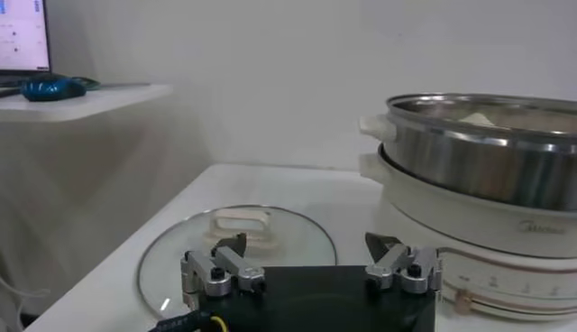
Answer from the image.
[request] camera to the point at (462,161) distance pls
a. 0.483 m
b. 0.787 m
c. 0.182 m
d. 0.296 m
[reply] d
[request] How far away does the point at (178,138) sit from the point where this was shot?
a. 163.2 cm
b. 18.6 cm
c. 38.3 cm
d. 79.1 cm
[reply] d
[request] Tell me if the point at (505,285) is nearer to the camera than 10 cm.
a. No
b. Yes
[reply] a
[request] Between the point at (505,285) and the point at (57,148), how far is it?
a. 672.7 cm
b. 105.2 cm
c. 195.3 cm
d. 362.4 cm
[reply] b
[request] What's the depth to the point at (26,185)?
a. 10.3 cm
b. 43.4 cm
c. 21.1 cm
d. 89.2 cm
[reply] d
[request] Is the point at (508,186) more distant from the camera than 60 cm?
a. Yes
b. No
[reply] b
